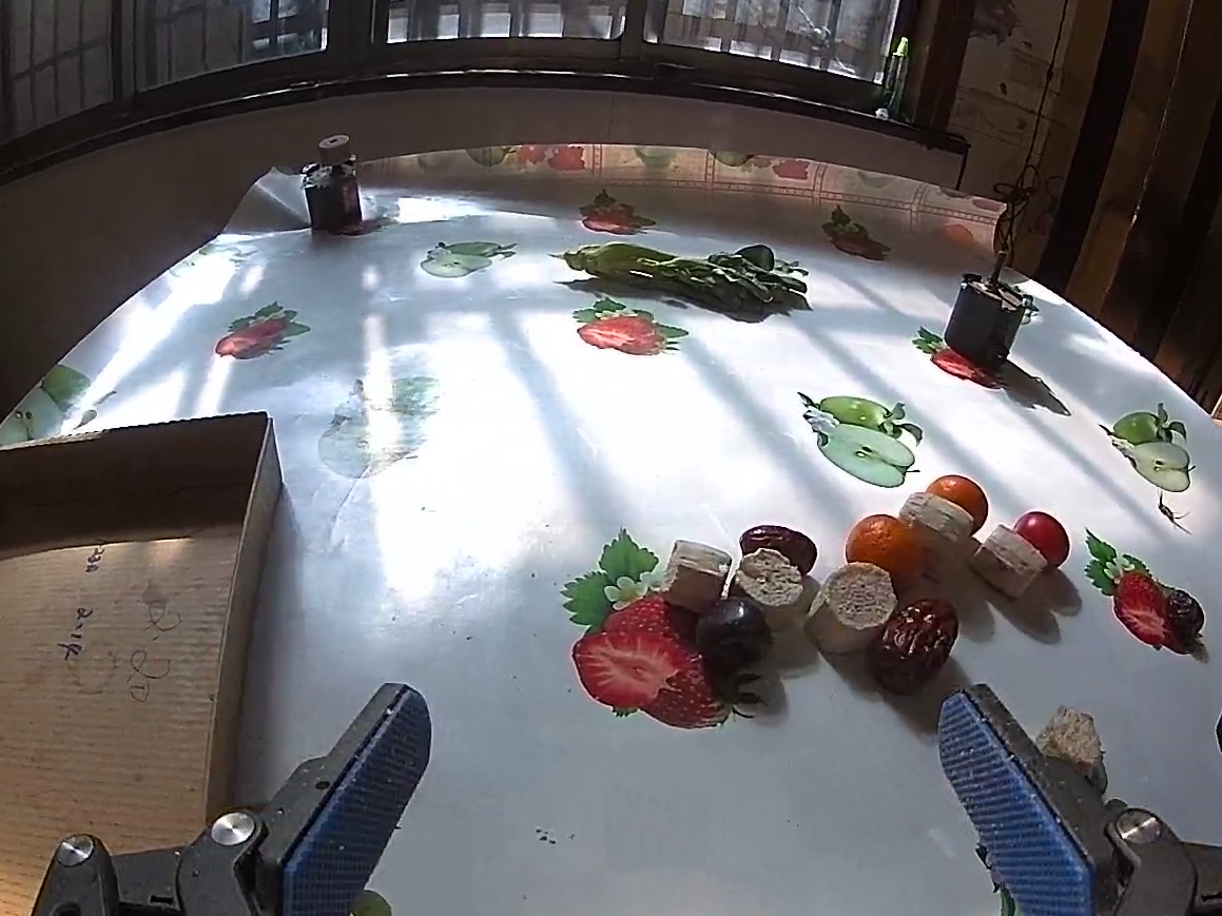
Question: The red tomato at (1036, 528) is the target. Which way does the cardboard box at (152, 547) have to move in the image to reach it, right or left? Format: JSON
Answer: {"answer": "right"}

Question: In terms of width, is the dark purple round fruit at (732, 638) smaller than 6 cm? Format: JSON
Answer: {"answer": true}

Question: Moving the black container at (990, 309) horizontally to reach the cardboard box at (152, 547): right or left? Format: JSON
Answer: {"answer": "left"}

